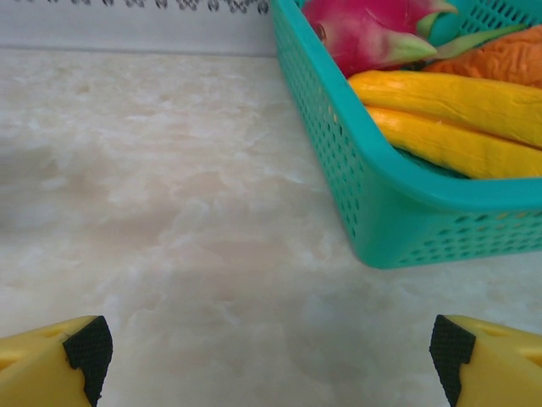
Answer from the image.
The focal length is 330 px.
**Question:** Guess how far the teal basket seen at 373,195 is from the lens.
**Answer:** 15.9 centimetres or so.

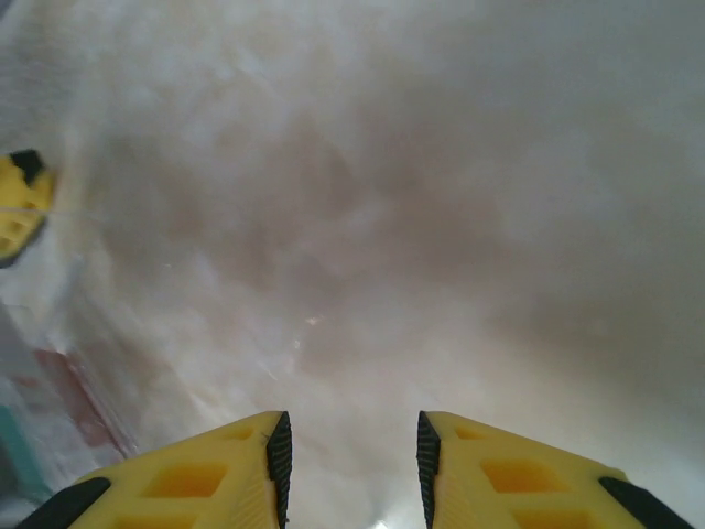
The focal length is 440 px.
**Question:** Guess how far the beige marbled table seen at 431,197 is from the lens.
**Answer:** 12.5 centimetres or so.

